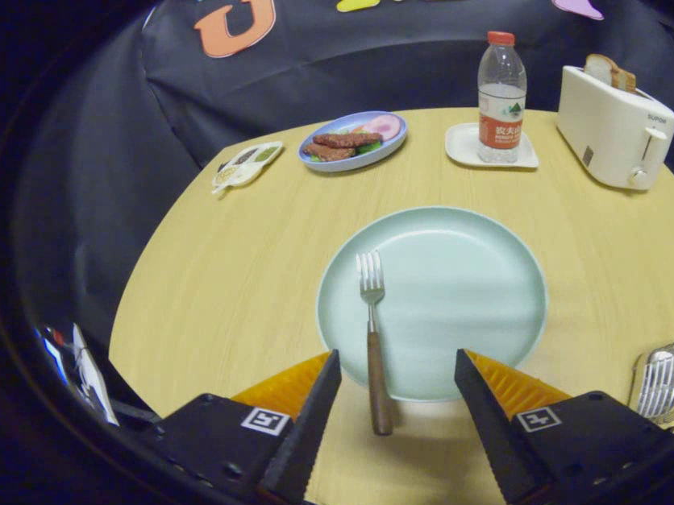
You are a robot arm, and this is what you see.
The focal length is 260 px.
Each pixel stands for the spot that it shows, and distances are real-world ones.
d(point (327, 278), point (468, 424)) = 21 cm
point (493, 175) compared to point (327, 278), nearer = point (327, 278)
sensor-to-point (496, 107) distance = 23 cm
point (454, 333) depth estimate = 20 cm
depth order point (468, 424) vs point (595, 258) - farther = point (595, 258)
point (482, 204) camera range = 28 cm
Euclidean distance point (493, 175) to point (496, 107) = 12 cm
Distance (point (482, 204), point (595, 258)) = 16 cm
